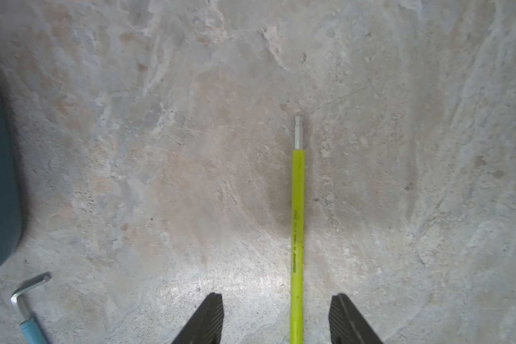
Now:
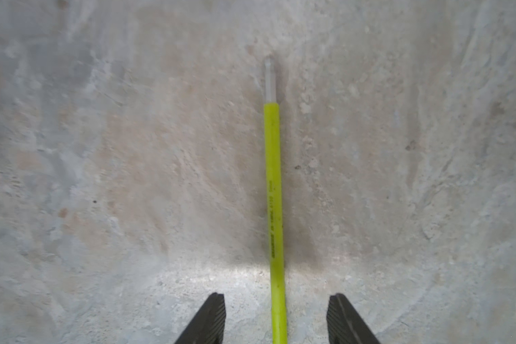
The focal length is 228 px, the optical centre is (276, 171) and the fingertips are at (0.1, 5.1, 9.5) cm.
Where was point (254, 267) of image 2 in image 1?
[277, 280]
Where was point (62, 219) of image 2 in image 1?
[124, 232]
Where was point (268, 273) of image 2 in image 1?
[288, 286]
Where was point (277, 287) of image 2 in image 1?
[295, 298]
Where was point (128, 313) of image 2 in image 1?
[169, 313]
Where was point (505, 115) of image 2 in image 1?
[487, 166]
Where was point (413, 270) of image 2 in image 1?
[410, 289]
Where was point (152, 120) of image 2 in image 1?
[203, 157]
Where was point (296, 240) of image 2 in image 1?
[313, 259]
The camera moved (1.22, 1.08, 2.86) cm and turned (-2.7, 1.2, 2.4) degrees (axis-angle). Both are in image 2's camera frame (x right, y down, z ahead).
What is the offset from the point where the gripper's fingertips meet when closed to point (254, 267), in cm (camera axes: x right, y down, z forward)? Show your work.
In image 1: (277, 280)
Lens distortion: small
With the camera's turn undone = (277, 280) rotated by (2.7, -1.2, -2.4) degrees = (277, 267)
Shift in x = 277 - 254 = 23 px
Pixels from centre = 277 - 276 = 1 px
Depth = (focal length * move right - pixels from centre * move ahead) / shift = (228 * 1.22 - 1 * 2.86) / 23 = (278.16 - 2.86) / 23 = 275.3 / 23 = 12.0 cm
Right of the camera ≈ -1.2 cm
Down from the camera ≈ 4.7 cm
From the fingertips = (right, down, depth) - fingertips = (-1.2, 4.7, 12.0) - (0.1, 5.1, 9.5) = (-1.3, -0.4, 2.5) cm
Between the fingers? no
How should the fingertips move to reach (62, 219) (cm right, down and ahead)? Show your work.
In image 1: (124, 232)
Lens distortion: small
With the camera's turn undone = (124, 232) rotated by (2.7, -1.2, -2.4) degrees = (121, 228)
Shift in x = 121 - 62 = 59 px
Pixels from centre = 121 - 276 = -155 px
Depth = (focal length * move right - pixels from centre * move ahead) / shift = (228 * 1.22 - (-155) * 2.86) / 59 = (278.16 - (-443.3)) / 59 = 721.46 / 59 = 12.2 cm
Right of the camera ≈ -11.4 cm
Down from the camera ≈ 2.4 cm
From the fingertips = (right, down, depth) - fingertips = (-11.4, 2.4, 12.2) - (0.1, 5.1, 9.5) = (-11.5, -2.7, 2.7) cm
Between the fingers? no
